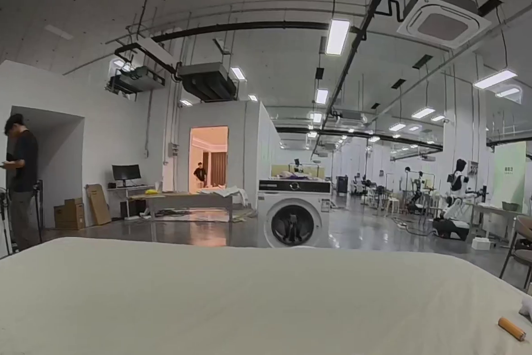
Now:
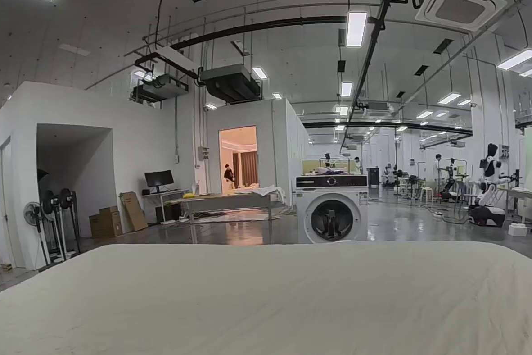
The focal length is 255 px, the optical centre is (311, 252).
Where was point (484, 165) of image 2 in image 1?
[452, 180]
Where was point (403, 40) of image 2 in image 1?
[383, 52]
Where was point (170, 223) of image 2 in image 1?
[134, 219]
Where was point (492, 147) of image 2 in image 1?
[461, 162]
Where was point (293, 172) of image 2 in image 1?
[260, 175]
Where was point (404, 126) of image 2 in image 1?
[376, 137]
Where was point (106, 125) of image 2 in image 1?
[80, 113]
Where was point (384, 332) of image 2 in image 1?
[319, 344]
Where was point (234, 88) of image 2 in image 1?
[210, 86]
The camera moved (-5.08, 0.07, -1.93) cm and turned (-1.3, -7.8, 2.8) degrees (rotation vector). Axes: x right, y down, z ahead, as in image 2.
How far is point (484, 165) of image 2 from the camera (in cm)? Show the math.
Same point in image 1: (452, 180)
Lens distortion: too large to triangulate
Depth by eye ≈ 390.5 cm
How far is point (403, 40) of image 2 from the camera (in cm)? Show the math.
Same point in image 1: (383, 52)
Lens distortion: too large to triangulate
Depth by eye ≈ 553.2 cm
